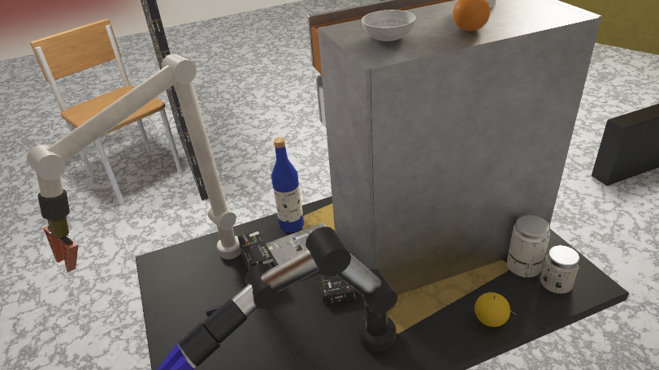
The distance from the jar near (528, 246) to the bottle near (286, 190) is 0.6 metres.
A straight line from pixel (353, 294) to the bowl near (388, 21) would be 0.7 metres long.
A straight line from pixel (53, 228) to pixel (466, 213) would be 0.9 metres long.
